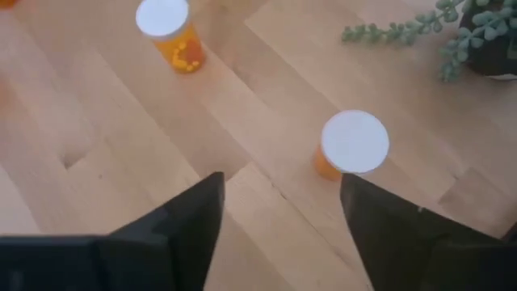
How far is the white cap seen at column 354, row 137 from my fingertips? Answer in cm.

The fingertips are 8.8 cm from the white cap seen at column 354, row 137.

